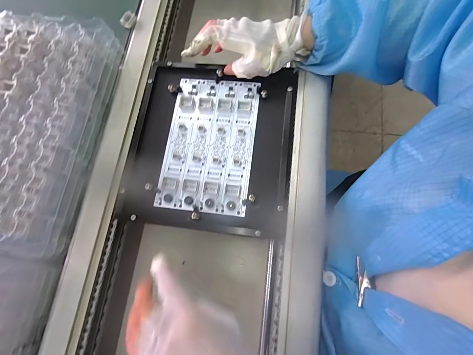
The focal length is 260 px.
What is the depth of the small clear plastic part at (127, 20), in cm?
43.7
